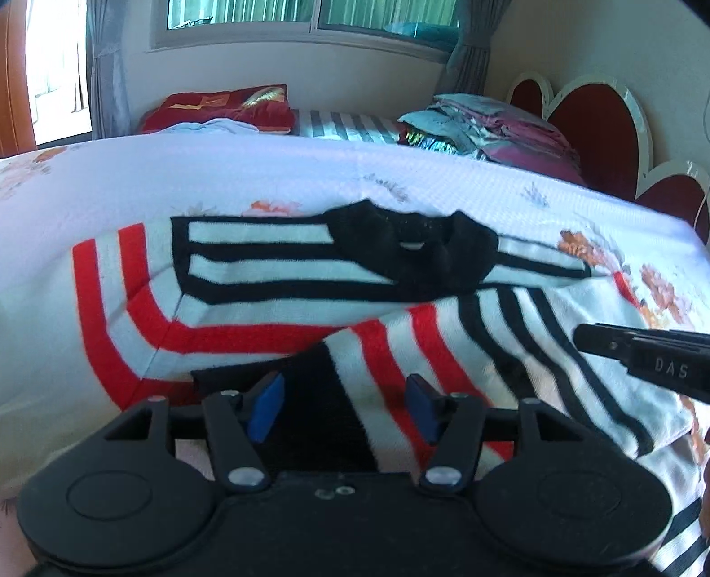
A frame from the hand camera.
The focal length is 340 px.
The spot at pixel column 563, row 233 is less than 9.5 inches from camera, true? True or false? False.
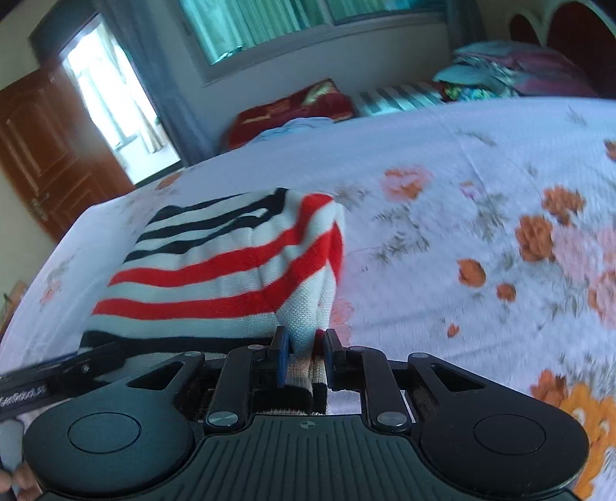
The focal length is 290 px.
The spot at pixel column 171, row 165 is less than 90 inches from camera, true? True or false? False.
